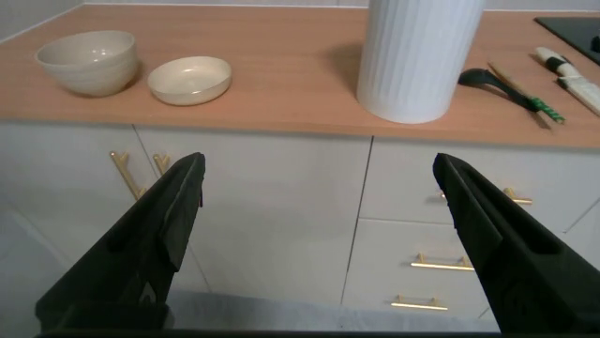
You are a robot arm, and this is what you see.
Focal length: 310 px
Ranking the spot at <451, 101> and the spot at <180, 293> by depth, the farther comes out as the spot at <180, 293>.
The 3D distance between the spot at <46, 148> and the spot at <127, 98> comes to 19 centimetres.
The depth at the spot at <46, 148> is 52 centimetres.
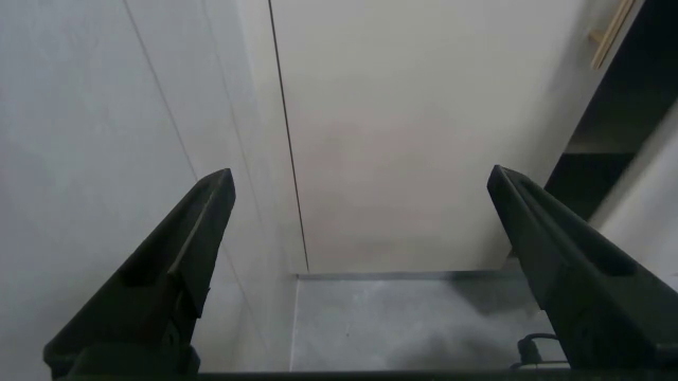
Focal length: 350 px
Ranking the spot at <336, 133> and the spot at <592, 312> by depth, the farther comes out as the spot at <336, 133>.
The 3D distance between the spot at <323, 294> and the spot at <592, 312> comes to 72 centimetres.
The depth at the spot at <354, 77> is 42 centimetres.
